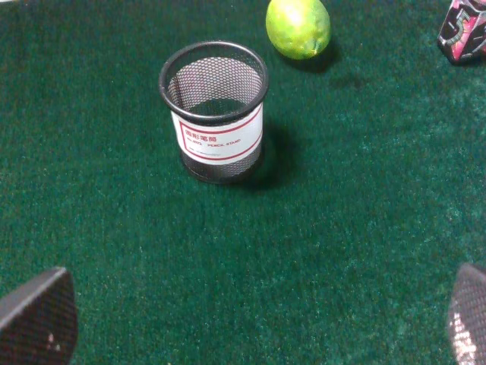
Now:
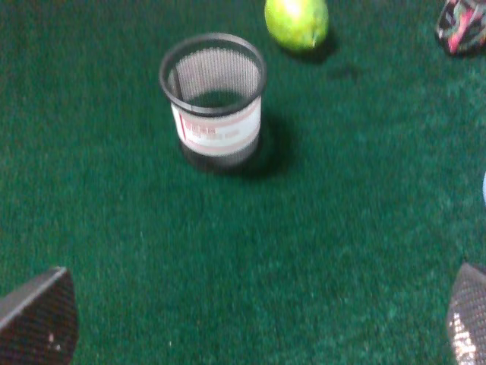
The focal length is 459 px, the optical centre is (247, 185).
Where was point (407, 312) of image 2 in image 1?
[417, 329]
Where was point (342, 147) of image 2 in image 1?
[346, 157]
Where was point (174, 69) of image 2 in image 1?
[174, 77]
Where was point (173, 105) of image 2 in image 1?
[173, 113]
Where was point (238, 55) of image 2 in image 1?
[239, 62]
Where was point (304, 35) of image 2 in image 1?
[305, 43]
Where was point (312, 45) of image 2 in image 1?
[314, 52]
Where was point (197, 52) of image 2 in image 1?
[198, 60]
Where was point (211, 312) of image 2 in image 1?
[212, 330]
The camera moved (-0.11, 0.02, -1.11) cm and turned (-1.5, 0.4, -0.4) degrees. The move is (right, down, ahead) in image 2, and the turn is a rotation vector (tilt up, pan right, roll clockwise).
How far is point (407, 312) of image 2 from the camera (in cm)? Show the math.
In image 1: (417, 329)
Lens distortion: small
Without the rotation = (417, 329) rotated by (1.5, -0.4, 0.4) degrees = (411, 317)
Parallax in y = 317 - 312 = 5 px, too small to triangulate
Depth ≈ 37.4 cm
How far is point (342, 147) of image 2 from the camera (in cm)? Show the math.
In image 1: (346, 157)
Lens distortion: small
Without the rotation = (346, 157) rotated by (1.5, -0.4, 0.4) degrees = (343, 146)
Parallax in x = 343 - 342 = 1 px, too small to triangulate
Depth ≈ 45.6 cm
